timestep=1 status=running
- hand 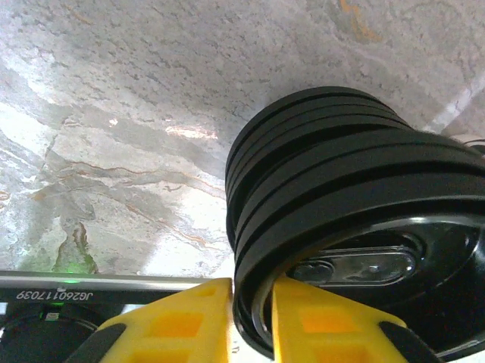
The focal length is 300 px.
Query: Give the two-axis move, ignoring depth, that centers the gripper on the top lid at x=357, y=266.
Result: Right: 1.5 inches and up: 0.0 inches.
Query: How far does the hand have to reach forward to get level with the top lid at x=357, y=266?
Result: 0.5 inches.
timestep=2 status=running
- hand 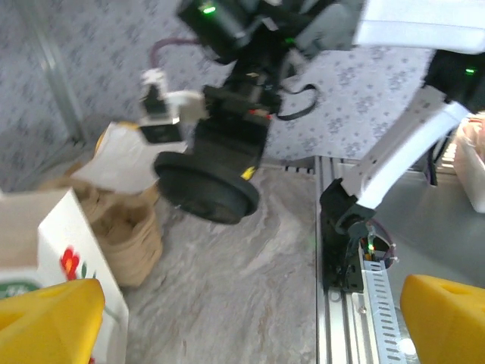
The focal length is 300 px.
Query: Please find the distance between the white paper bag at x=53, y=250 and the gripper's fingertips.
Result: 10.7 inches.
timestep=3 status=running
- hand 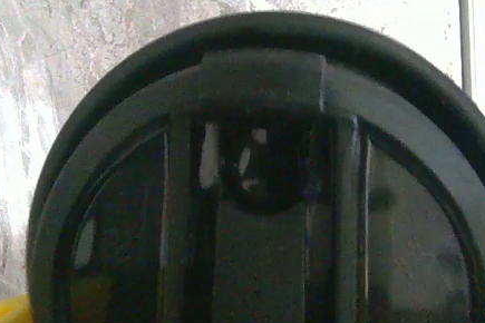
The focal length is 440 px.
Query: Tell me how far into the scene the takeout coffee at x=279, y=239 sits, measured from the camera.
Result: 2.6 inches.
